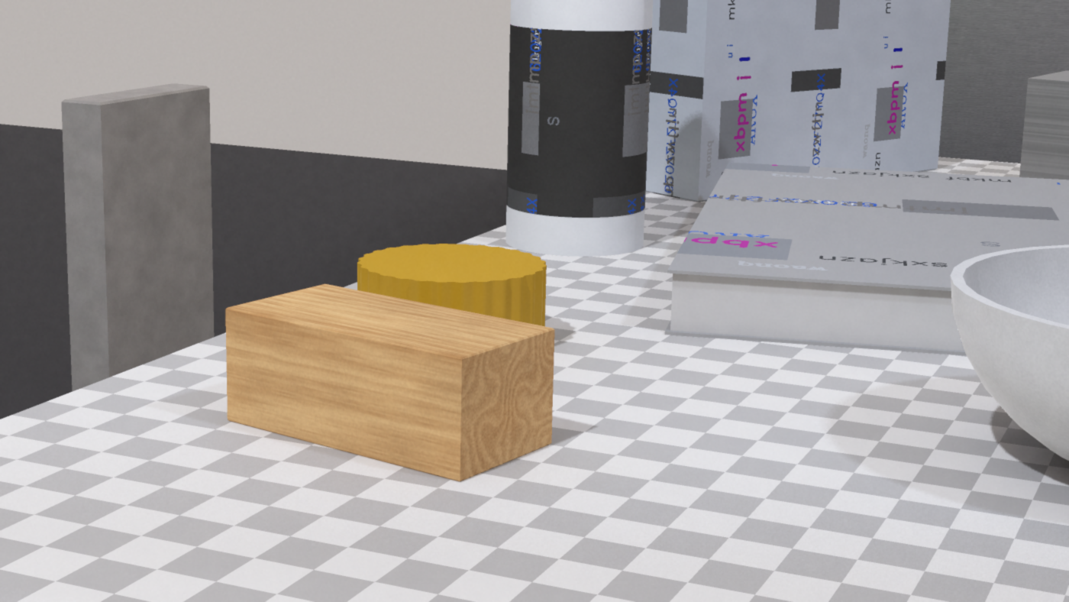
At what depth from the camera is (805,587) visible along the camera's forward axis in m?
0.345

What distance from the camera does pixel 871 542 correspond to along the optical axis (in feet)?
1.218

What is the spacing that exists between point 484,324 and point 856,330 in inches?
6.11

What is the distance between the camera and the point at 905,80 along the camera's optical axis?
870 millimetres

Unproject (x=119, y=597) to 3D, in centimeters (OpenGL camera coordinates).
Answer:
(-8.0, -5.7, -33.3)

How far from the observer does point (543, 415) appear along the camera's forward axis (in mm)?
427

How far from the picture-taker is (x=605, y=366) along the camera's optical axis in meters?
0.506

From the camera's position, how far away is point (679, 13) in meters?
0.779

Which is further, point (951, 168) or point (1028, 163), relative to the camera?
point (951, 168)

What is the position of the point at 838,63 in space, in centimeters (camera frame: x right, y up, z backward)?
(14.7, 11.4, -83.3)

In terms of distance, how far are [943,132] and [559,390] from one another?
1.721 m

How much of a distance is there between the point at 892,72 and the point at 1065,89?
8.7 centimetres

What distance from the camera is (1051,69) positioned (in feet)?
6.718

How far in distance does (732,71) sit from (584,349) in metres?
0.296

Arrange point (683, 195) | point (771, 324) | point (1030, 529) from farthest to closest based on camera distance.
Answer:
point (683, 195) → point (771, 324) → point (1030, 529)

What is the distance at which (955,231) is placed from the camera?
0.617m

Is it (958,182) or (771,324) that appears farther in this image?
(958,182)
